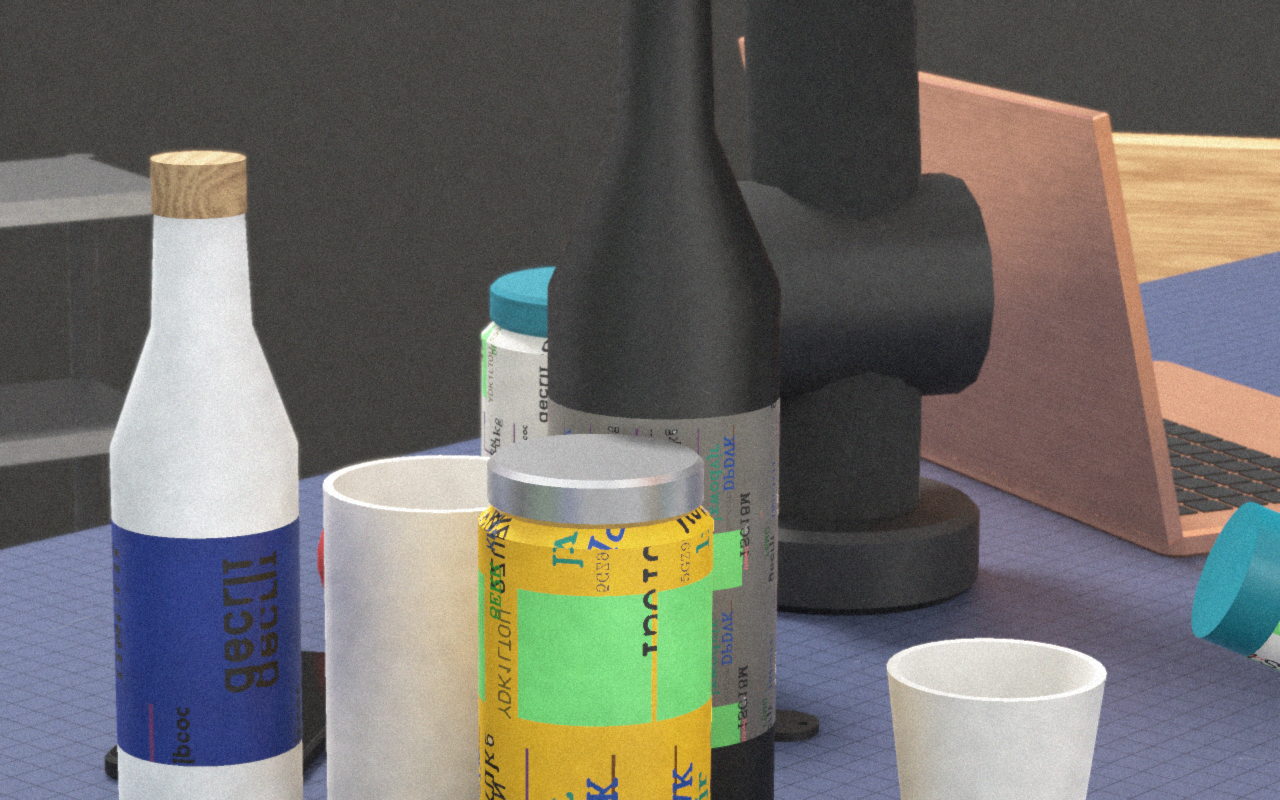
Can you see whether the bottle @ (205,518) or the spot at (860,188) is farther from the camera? spot at (860,188)
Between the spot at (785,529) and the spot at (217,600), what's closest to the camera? spot at (217,600)
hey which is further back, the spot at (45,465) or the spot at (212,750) spot at (45,465)
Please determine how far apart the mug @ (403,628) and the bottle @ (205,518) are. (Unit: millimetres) 92
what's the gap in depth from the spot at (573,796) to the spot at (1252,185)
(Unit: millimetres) 1546
